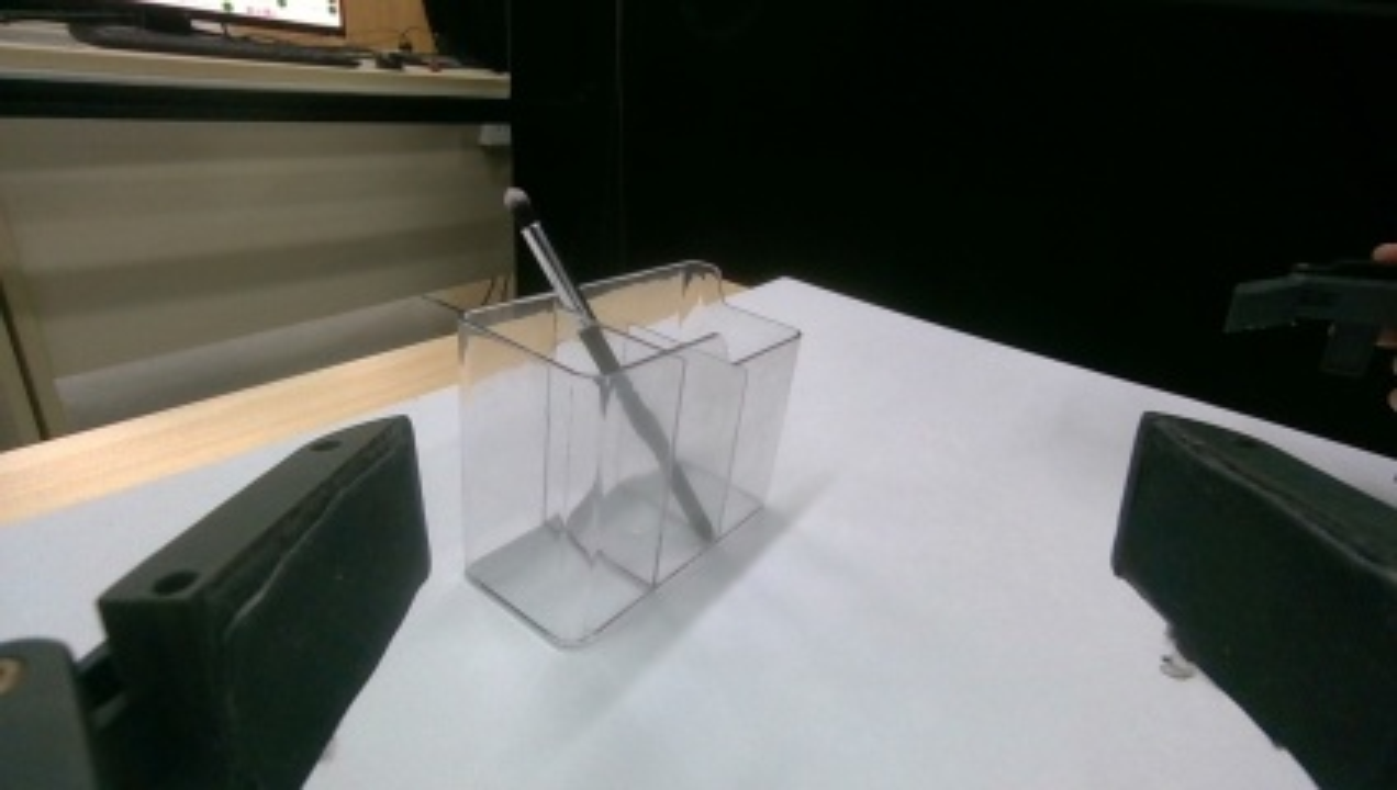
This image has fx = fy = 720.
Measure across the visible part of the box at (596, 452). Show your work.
True span ≈ 15.0 cm
Edge pixels: (533, 624), (664, 268)
Apparent span = √((664 - 533)² + (624 - 268)²) = 379 px
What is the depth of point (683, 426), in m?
0.239
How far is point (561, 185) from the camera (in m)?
1.435
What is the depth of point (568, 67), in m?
1.327
